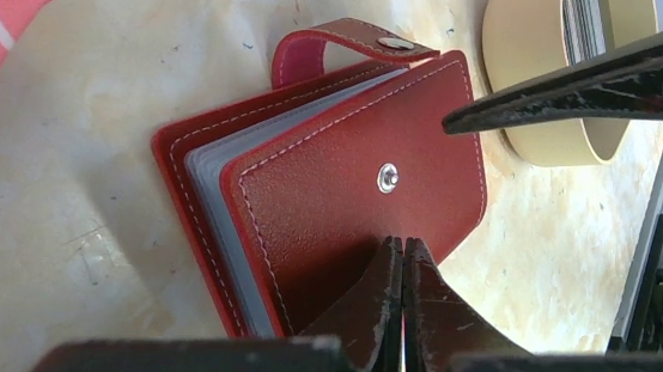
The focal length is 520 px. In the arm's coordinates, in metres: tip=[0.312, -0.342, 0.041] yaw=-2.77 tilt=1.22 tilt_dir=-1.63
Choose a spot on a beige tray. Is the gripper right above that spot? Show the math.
Beige tray: at (523, 20)
Going straight down, the gripper lands at: (332, 251)
Offset right in the image ~ 0.085 m
Offset up in the image ~ 0.103 m
Image right, in the arm's axes = (cos(yaw), sin(yaw)) = (cos(-2.77), sin(-2.77)) = (-0.932, -0.363)
Image up, in the arm's axes = (-sin(yaw), cos(yaw)) = (0.363, -0.932)
Move = offset right * image right + offset up * image up = 0.085 * (-0.932, -0.363) + 0.103 * (0.363, -0.932) = (-0.042, -0.127) m
Target = tip + move = (0.312, -0.342) + (-0.042, -0.127) = (0.270, -0.469) m
Length of the move = sqrt((-0.042)**2 + (-0.127)**2) = 0.134 m
Lined up (within 0.02 m)? 0.134 >= 0.02, so no
